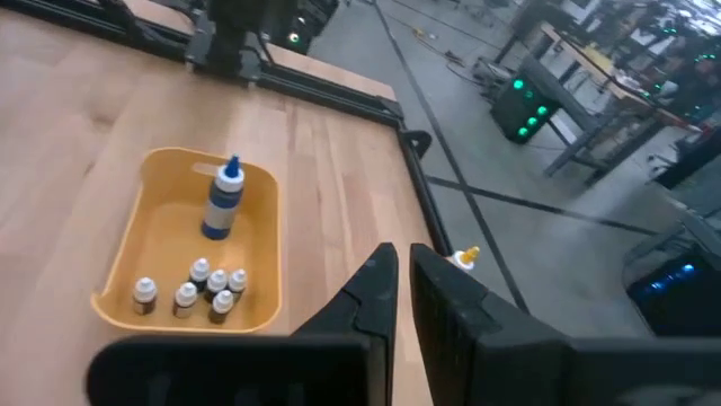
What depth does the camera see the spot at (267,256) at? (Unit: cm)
The camera is separated from the spot at (267,256) by 39.7 centimeters.
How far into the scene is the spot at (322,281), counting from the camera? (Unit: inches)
The spot at (322,281) appears at a camera distance of 18.1 inches.
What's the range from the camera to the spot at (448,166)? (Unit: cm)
Measured from the camera, the spot at (448,166) is 257.9 centimeters away.
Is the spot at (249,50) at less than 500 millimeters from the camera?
No
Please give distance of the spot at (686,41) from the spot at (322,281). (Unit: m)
The straight-line distance between the spot at (686,41) and the spot at (322,281) is 4.530 meters.
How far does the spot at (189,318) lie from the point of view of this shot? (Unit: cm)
Along the camera's viewing axis, the spot at (189,318) is 35.9 centimeters out.
